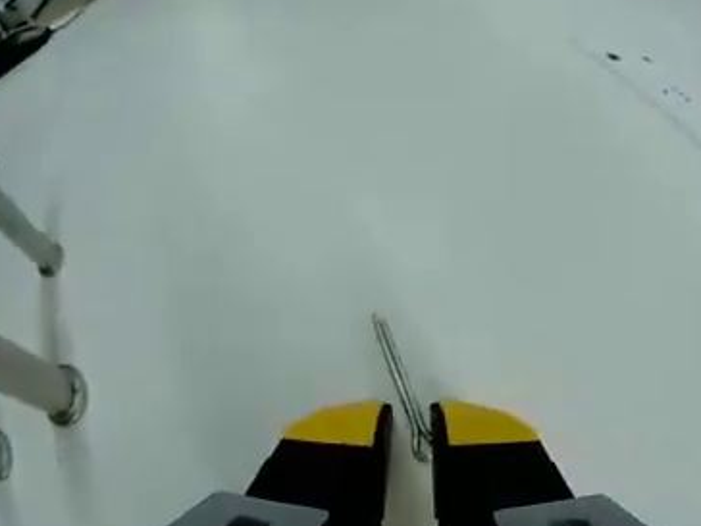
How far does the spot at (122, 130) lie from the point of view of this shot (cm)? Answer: The camera is 21.6cm from the spot at (122, 130).
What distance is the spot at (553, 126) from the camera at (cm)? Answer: Roughly 18.4cm from the viewpoint.
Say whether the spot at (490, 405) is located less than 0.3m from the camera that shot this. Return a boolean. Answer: True
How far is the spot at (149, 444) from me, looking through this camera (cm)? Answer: The depth is 12.6cm.
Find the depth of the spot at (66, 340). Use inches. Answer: Roughly 5.8in from the viewpoint.
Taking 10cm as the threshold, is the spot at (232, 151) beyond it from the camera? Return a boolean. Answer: True
